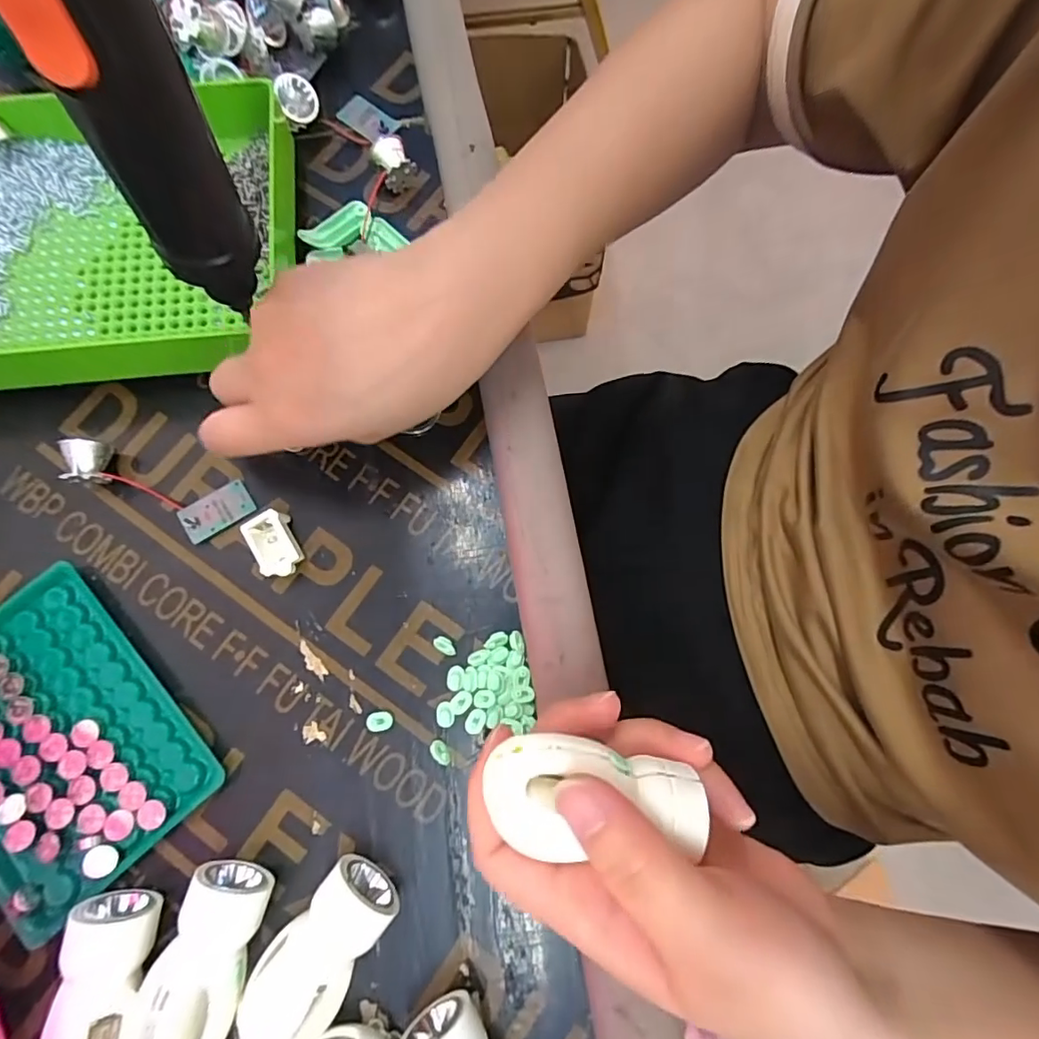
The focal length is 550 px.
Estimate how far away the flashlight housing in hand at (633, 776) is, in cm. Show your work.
Edge pixels: (483, 798), (708, 798)
Actual size ≈ 6.8 cm
Size in the image = 708 − 483 = 225 px
Distance = focal length × actual size ÷ size in the image = 550 × 6.8 ÷ 225 = 16.6 cm
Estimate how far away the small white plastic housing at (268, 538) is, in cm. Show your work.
Edge pixels: (259, 513), (289, 575)
Actual size ≈ 3.2 cm
Size in the image = √((289 − 259)² + (575 − 513)²) = 69 px
Distance = focal length × actual size ÷ size in the image = 550 × 3.2 ÷ 69 = 25.5 cm
